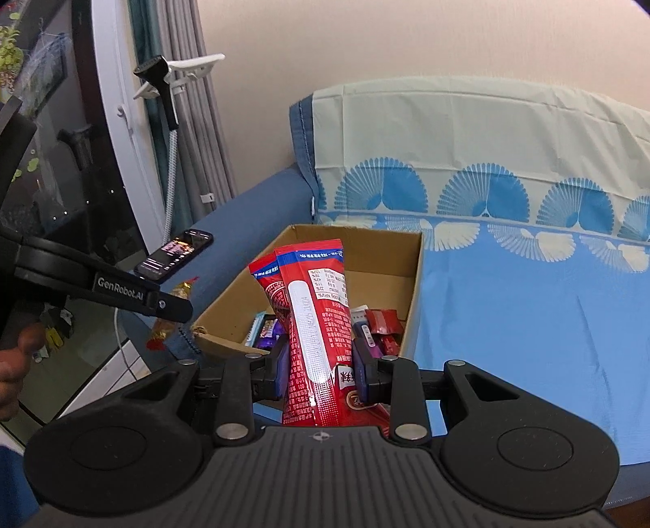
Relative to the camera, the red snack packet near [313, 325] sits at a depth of 5 inches.
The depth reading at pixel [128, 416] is 2 inches.
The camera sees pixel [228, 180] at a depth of 48 inches.
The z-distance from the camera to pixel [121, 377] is 41 inches.
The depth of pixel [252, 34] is 34 inches.
